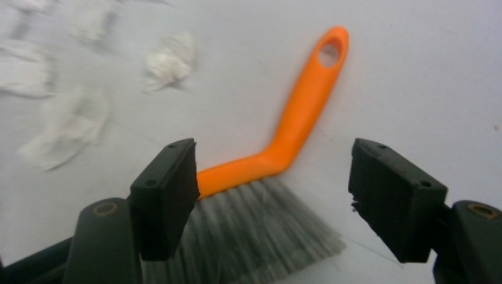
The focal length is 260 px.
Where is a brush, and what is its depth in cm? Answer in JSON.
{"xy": [255, 238], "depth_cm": 15.2}
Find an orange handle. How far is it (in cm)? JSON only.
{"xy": [261, 166], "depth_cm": 15.6}
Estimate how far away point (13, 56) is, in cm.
18.8
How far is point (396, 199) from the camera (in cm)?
7.5
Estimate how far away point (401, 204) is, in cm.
7.2
